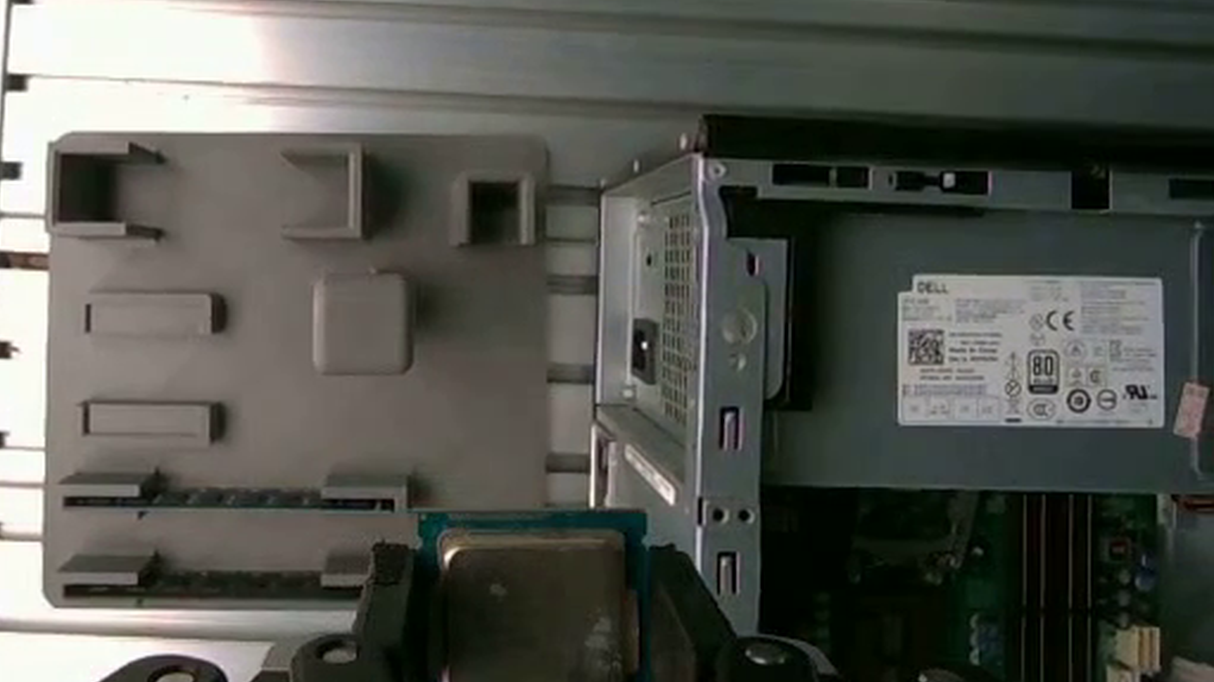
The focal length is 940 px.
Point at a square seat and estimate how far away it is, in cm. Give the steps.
Position in the image: (359, 324)
Edge pixels: (363, 276), (363, 374)
Size in pixels = 374 - 276 = 98 px
Physical size ≈ 2.8 cm
Distance = focal length · physical size / size in pixels = 940 · 2.8 / 98 = 26.9 cm
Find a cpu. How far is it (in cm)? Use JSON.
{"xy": [530, 628], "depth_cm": 14.9}
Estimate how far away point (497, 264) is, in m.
0.415
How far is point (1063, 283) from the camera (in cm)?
26.5
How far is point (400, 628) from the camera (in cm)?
12.2
